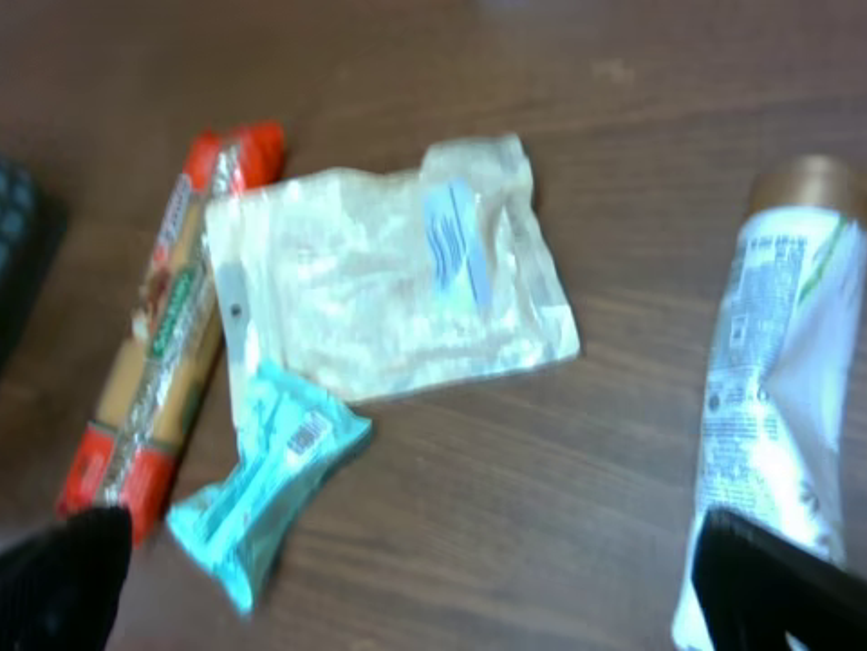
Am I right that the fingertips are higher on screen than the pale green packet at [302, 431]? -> No
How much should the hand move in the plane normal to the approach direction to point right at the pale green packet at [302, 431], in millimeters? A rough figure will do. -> 62 mm to the left, 125 mm down
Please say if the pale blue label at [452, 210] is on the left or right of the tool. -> Right
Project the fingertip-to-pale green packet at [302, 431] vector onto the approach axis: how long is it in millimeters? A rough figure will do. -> About 208 mm
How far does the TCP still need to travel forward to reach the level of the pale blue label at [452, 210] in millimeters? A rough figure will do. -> About 256 mm
